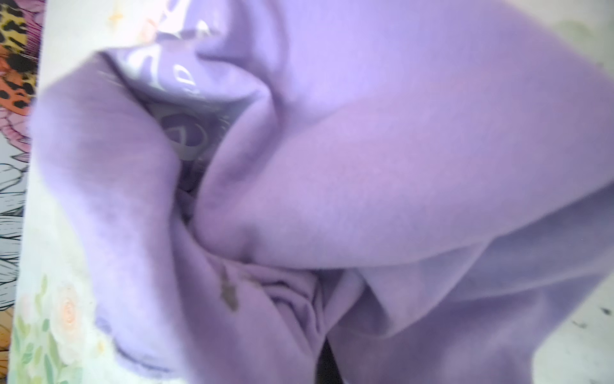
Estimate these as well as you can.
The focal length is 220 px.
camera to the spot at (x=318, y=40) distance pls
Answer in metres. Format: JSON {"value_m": 0.091}
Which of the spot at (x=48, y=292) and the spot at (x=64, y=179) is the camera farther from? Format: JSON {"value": "spot at (x=48, y=292)"}
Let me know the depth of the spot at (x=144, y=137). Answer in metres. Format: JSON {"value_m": 0.083}
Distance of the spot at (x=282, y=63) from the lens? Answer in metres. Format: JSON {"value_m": 0.098}
